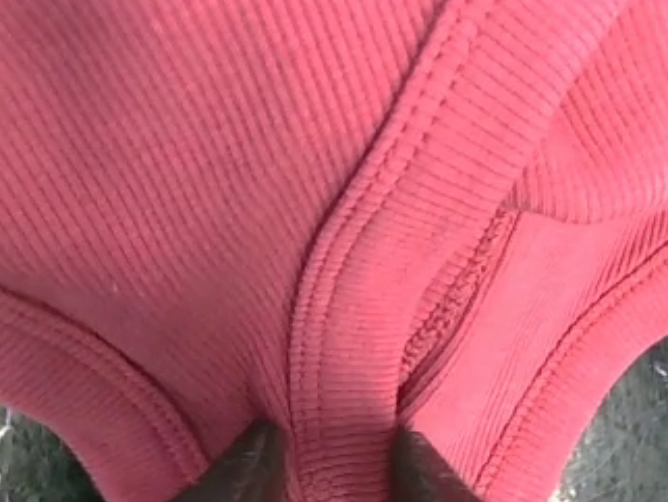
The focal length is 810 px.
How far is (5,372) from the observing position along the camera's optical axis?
12.1cm

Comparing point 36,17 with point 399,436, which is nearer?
point 36,17

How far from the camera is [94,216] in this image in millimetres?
107

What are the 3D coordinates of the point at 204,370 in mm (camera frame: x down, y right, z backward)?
(19, -20, -127)

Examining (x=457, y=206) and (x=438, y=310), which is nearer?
(x=457, y=206)

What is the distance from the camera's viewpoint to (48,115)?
0.333 ft

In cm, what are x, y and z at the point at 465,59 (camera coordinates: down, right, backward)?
(-2.3, 1.6, -10.3)

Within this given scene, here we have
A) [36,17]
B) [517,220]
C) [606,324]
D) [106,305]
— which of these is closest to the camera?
[36,17]

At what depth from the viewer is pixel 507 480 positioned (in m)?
0.162

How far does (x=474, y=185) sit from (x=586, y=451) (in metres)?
0.092

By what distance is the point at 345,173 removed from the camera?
0.353ft

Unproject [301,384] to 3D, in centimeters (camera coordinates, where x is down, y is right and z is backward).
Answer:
(2.1, -0.5, -12.5)

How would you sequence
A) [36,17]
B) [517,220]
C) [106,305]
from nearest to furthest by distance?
[36,17] → [106,305] → [517,220]

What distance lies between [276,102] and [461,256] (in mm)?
44

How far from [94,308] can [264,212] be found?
0.030 m

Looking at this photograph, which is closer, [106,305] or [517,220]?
[106,305]

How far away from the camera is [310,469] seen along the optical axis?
132 mm

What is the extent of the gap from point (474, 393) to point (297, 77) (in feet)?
0.246

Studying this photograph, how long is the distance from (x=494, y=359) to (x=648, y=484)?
0.200 ft

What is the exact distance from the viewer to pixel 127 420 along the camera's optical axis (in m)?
0.129

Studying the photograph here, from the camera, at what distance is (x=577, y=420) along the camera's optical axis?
167 millimetres

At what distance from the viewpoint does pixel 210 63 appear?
100mm
